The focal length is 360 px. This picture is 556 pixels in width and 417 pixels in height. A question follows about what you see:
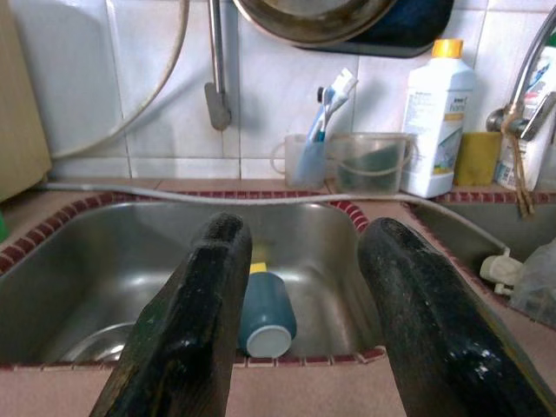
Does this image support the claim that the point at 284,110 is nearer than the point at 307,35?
No

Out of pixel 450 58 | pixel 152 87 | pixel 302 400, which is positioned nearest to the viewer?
pixel 302 400

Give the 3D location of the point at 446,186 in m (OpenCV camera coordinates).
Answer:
(0.259, -0.032, 0.550)

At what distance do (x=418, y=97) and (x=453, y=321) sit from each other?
0.52 metres

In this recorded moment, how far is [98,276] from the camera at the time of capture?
1.681 ft

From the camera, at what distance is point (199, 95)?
1.831 ft

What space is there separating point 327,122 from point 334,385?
15.60 inches

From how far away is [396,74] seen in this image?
22.21 inches

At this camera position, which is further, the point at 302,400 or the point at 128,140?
the point at 128,140

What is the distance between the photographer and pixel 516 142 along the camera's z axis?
564 millimetres

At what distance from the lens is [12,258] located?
369 millimetres

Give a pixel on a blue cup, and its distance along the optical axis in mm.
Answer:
(265, 314), 432 mm

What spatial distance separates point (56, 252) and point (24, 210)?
3.29 inches

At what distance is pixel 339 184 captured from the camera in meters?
0.53

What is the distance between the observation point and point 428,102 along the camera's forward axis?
19.80 inches

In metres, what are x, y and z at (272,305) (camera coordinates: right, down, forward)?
(-0.011, 0.125, 0.445)

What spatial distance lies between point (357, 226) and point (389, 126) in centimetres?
22.5

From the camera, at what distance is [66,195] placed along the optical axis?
1.689 feet
